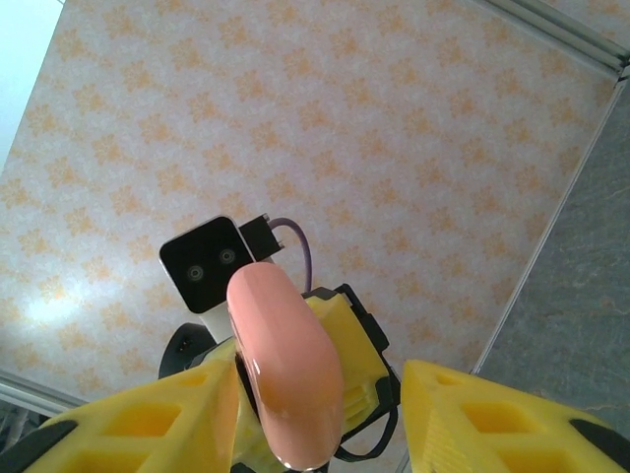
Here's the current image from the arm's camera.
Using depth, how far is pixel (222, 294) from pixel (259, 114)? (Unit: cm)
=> Close to 56.4 centimetres.
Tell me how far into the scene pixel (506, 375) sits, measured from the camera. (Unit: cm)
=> It's about 61.9 centimetres away.
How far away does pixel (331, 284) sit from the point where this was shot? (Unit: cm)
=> Maybe 74.6 centimetres.
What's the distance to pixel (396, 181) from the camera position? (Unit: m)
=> Looks like 0.731 metres.
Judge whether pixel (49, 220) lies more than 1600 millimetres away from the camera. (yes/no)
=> No.
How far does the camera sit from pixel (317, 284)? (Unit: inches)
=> Looks like 29.3 inches.
